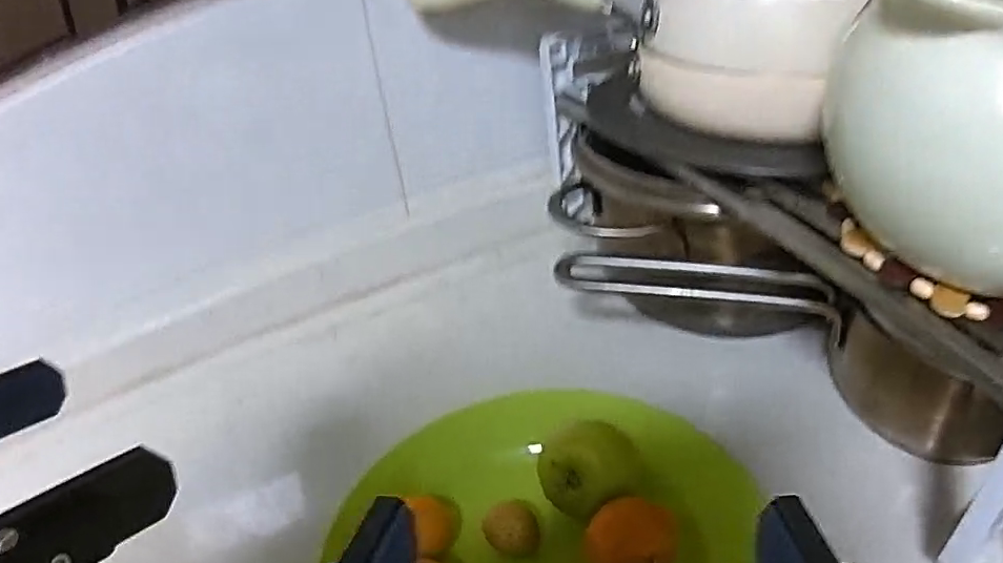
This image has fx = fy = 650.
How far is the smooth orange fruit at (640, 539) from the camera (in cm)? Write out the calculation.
True size: about 4.1 cm
Opposite edges: (584, 539), (677, 539)
Apparent size = 677 - 584 = 93 px
Depth = focal length * true size / apparent size = 650 * 4.1 / 93 = 28.7 cm
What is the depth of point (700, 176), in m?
0.332
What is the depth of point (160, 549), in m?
0.305
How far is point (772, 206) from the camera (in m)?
0.304
